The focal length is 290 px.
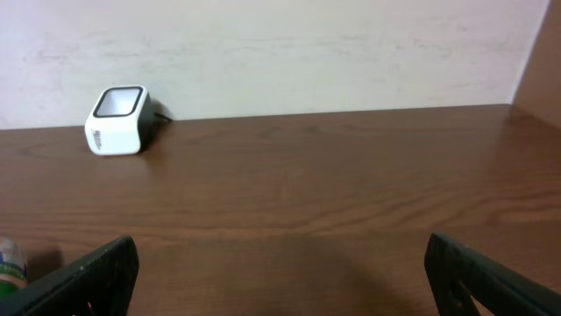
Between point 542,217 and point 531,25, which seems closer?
point 542,217

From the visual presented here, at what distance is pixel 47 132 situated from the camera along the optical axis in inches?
22.42

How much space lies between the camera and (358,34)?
523 millimetres

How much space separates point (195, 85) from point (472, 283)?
553 mm

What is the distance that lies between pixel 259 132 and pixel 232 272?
0.30 metres

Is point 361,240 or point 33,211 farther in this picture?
point 33,211

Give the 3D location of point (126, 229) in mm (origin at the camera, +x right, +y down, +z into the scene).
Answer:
(-178, 85, 332)

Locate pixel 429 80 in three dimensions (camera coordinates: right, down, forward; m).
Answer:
(0.308, -0.155, 0.574)

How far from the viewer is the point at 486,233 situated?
1.002 feet

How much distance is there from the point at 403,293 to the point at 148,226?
28.1 centimetres

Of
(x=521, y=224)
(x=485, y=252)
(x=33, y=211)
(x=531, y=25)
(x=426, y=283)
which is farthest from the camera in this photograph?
(x=531, y=25)

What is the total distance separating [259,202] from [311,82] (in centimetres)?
30.0

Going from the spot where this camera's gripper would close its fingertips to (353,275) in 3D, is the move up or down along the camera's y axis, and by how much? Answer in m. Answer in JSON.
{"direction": "down", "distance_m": 0.077}

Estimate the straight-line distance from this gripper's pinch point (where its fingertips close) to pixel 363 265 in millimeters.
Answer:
213

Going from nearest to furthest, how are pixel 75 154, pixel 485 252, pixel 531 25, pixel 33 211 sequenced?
pixel 485 252 → pixel 33 211 → pixel 75 154 → pixel 531 25

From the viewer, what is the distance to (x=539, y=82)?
1.779 feet

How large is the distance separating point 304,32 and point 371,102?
19.9cm

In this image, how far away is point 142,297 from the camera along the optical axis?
0.26m

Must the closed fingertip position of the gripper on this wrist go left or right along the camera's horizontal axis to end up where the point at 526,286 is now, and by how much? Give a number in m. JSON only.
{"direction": "right", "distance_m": 0.054}

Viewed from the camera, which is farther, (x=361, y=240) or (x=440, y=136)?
(x=440, y=136)

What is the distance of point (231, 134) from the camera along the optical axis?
52.8cm

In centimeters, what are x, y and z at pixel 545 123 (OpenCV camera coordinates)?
(49.5, -6.2, 52.1)

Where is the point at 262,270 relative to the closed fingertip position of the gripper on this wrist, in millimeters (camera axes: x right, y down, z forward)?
(-15, 76, 182)

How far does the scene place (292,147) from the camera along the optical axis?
18.77 inches

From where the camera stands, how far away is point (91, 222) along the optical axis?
34.3 centimetres

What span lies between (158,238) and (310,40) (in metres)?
0.42

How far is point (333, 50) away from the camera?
1.754ft
